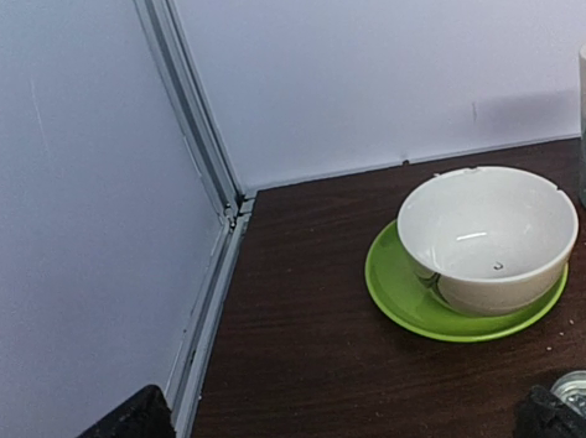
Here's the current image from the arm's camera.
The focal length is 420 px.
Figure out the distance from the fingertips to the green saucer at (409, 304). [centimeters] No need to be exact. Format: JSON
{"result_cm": 19}
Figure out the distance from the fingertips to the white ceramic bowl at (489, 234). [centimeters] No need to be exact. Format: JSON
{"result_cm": 24}
